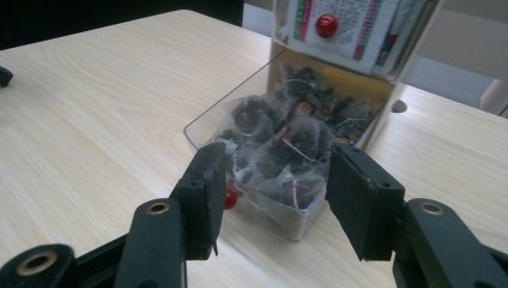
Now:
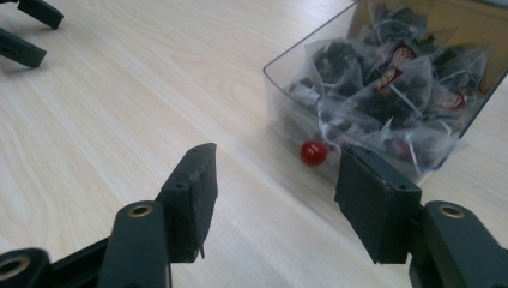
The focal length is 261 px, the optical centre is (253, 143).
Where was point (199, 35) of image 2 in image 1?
[146, 85]
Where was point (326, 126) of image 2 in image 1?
[240, 172]
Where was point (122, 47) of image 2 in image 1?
[72, 102]
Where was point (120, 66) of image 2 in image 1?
[68, 121]
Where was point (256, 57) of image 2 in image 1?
[197, 104]
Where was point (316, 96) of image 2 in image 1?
[235, 146]
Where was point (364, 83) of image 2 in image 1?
[275, 131]
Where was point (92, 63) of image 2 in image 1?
[41, 119]
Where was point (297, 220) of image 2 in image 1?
[218, 256]
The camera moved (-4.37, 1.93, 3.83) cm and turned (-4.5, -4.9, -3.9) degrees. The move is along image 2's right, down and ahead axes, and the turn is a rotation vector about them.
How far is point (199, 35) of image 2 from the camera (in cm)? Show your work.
Match in image 1: (146, 85)
Lens distortion: small
With the camera's turn undone = (146, 85) rotated by (4.5, 4.9, 3.9) degrees = (174, 59)
Disparity in x = 174 - 199 = -25 px
Pixels from centre = 174 - 253 = -79 px
Depth = (focal length · move right - pixels from centre · move ahead) / disparity = (261 · (-4.37) - (-79) · 3.83) / (-25) = (-1140.57 - (-302.57)) / (-25) = -838 / (-25) = 33.5 cm
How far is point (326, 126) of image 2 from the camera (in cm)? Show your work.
Match in image 1: (240, 172)
Lens distortion: small
With the camera's turn undone = (240, 172) rotated by (4.5, 4.9, 3.9) degrees = (261, 151)
Disparity in x = 261 - 326 = -65 px
Pixels from centre = 261 - 253 = 8 px
Depth = (focal length · move right - pixels from centre · move ahead) / disparity = (261 · (-4.37) - 8 · 3.83) / (-65) = (-1140.57 - 30.64) / (-65) = -1171.21 / (-65) = 18.0 cm
